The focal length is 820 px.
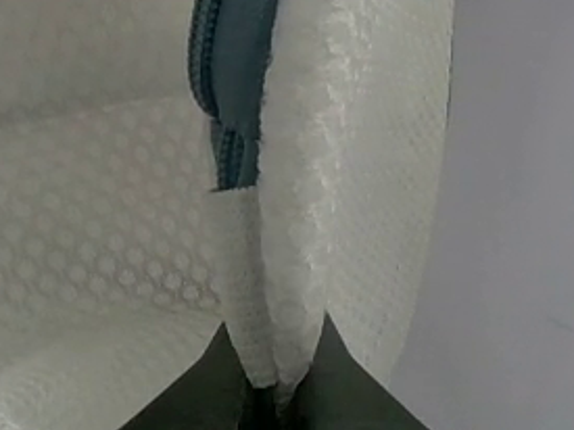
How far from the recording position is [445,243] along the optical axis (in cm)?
71.7

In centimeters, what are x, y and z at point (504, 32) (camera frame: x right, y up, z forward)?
(17.9, 15.1, 67.7)

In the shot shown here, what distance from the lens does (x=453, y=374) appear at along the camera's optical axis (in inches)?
28.82

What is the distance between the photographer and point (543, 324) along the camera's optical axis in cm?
70.0

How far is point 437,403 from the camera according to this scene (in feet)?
2.433

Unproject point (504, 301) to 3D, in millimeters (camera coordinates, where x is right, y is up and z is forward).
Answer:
(186, -74, 708)

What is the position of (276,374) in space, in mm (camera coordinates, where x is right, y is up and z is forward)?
(-1, -20, 105)

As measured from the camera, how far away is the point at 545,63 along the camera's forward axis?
0.671 m

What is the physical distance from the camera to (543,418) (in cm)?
71.1

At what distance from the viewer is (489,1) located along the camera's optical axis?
677 millimetres

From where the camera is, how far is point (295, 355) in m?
0.111

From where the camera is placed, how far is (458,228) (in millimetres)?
712
